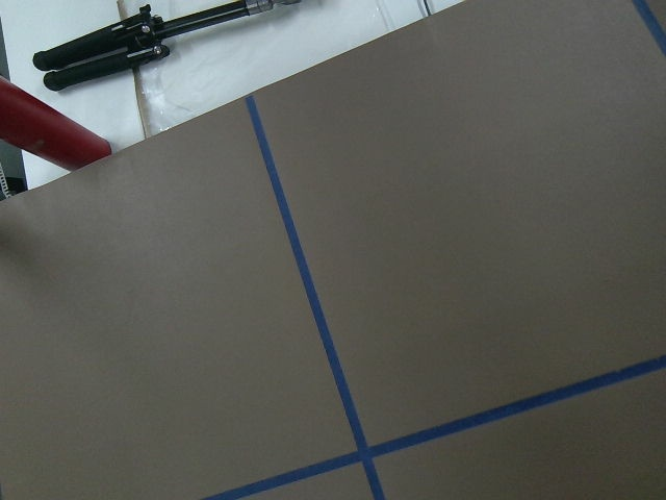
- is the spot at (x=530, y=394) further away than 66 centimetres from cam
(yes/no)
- no
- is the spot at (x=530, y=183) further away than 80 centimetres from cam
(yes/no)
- no
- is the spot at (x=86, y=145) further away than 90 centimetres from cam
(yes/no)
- no
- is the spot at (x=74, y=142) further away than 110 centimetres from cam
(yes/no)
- no
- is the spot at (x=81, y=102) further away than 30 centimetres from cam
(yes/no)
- yes
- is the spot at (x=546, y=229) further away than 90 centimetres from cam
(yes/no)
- no
